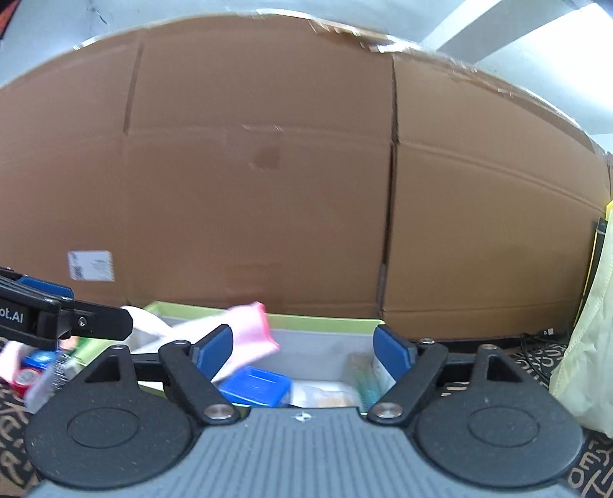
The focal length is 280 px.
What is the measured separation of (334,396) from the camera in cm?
30.2

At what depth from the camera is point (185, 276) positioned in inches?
13.25

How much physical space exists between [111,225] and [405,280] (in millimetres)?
397

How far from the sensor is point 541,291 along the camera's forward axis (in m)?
0.40

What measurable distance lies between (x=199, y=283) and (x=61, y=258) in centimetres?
22.6

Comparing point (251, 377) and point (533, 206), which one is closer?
point (251, 377)

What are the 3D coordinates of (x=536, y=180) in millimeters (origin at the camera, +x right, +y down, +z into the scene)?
(403, -139, 356)

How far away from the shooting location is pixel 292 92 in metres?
0.30

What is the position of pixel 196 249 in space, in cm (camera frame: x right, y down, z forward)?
(-12.8, -1.5, 33.2)

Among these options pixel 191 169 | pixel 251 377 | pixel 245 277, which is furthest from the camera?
pixel 245 277

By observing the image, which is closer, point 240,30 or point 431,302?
point 240,30

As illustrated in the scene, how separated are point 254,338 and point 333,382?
0.12m

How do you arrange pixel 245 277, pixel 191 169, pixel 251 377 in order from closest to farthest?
1. pixel 251 377
2. pixel 191 169
3. pixel 245 277

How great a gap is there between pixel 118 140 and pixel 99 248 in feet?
0.47

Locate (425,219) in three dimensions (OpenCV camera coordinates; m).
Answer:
(0.161, -0.055, 0.352)

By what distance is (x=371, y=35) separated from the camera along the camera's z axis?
11.14 inches

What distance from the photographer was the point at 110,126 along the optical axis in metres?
0.28

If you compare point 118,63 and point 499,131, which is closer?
point 118,63

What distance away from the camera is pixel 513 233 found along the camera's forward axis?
1.213 feet

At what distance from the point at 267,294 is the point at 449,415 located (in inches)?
12.35

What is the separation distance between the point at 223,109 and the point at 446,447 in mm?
356

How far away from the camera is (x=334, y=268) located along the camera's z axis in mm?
357

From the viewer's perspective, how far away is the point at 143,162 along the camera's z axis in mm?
299
